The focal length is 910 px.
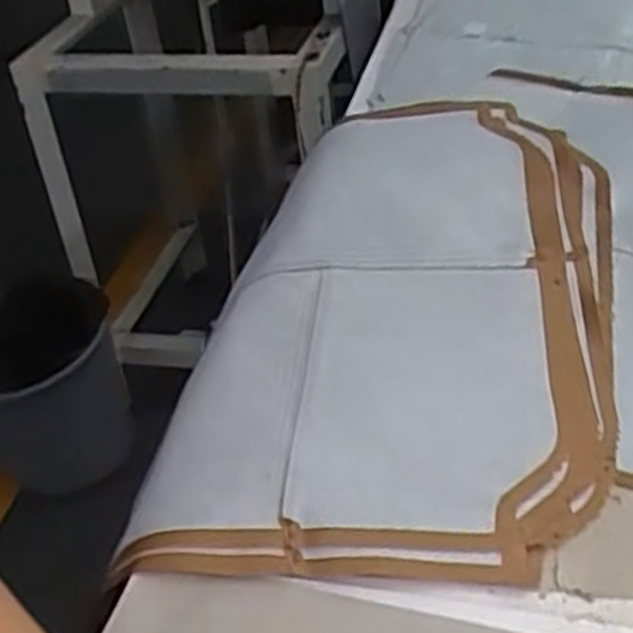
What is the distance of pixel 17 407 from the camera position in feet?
4.509

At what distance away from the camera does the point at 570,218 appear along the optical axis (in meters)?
0.585

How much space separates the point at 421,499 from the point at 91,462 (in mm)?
1097

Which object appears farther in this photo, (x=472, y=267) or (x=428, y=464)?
(x=472, y=267)

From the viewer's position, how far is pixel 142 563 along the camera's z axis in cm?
40.6

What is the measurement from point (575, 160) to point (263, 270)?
0.838 ft

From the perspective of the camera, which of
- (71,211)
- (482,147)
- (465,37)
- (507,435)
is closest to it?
(507,435)

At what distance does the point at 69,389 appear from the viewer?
136.9 cm

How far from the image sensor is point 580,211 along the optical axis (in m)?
0.598

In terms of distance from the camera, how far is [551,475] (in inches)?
16.66

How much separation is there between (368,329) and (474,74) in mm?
423

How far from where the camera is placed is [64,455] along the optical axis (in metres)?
1.415

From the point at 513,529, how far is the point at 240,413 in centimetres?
14.9

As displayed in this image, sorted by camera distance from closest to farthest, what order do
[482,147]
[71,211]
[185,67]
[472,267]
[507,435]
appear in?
[507,435] → [472,267] → [482,147] → [185,67] → [71,211]

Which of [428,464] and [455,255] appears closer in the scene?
[428,464]

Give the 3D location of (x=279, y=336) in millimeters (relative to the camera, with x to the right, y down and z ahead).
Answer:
(-21, 12, 512)

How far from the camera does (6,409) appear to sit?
54.25 inches

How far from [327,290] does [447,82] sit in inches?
15.12

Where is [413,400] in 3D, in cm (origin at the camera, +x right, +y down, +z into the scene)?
(5.0, 4.3, 46.3)

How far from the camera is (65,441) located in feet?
4.604

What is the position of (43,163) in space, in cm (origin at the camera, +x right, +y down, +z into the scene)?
(-42.0, -23.6, 142.6)

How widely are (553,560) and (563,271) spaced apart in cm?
20.2
